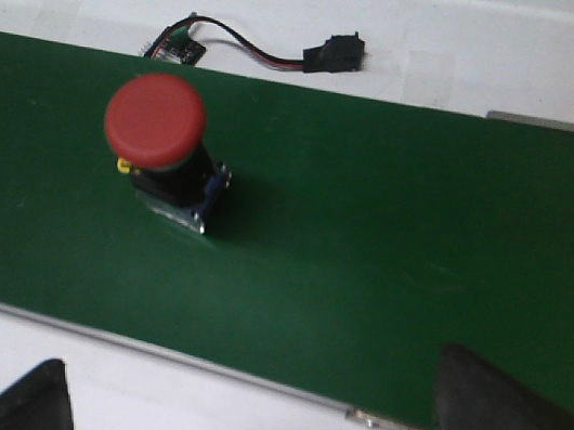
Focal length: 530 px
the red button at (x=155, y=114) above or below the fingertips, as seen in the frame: above
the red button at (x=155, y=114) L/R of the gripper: left
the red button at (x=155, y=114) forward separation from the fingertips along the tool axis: 94 millimetres
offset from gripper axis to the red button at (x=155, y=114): 36 millimetres left, 49 millimetres up
